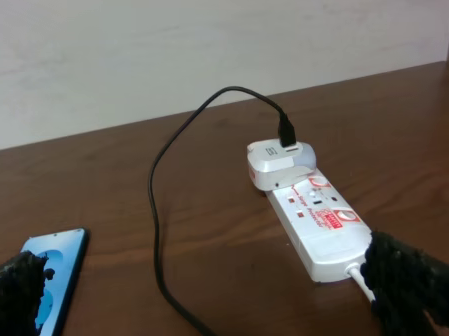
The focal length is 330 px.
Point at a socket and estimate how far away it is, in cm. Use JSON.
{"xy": [314, 216], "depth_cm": 30.7}
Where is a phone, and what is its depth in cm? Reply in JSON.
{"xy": [60, 261], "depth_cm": 33.0}
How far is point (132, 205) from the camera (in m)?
0.402
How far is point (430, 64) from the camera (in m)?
0.623
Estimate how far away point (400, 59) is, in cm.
61.2
